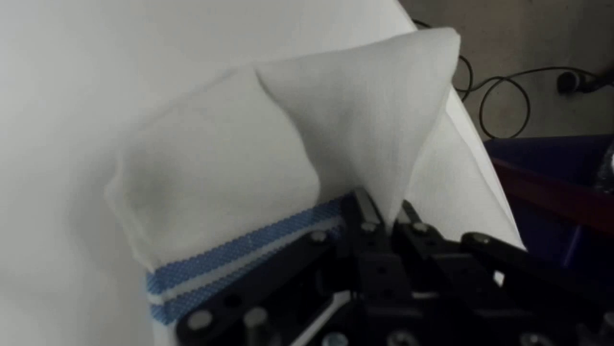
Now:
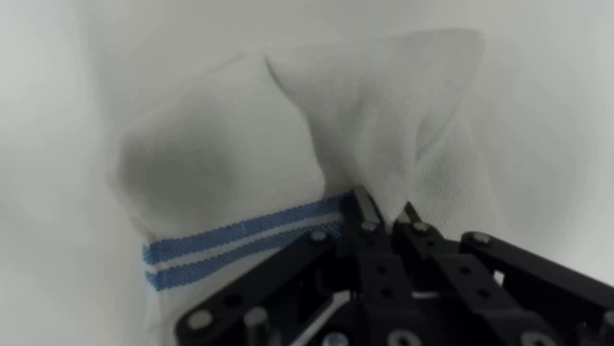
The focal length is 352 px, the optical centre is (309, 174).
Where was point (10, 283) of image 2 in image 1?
out of view
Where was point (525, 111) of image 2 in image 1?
hidden
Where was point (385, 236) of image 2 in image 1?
on the gripper
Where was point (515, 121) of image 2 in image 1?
hidden
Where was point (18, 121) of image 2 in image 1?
out of view
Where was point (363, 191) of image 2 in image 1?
moved
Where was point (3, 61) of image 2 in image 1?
out of view
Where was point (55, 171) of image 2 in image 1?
out of view
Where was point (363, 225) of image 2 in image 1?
on the gripper
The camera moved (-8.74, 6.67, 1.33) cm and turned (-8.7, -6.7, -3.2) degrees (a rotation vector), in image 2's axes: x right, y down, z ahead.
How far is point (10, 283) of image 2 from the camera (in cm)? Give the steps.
Same point in image 1: out of view, so can't triangulate
Depth ≈ 16.7 cm
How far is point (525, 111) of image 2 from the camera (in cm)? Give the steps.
Same point in image 1: hidden, so can't triangulate
Depth ≈ 16.7 cm
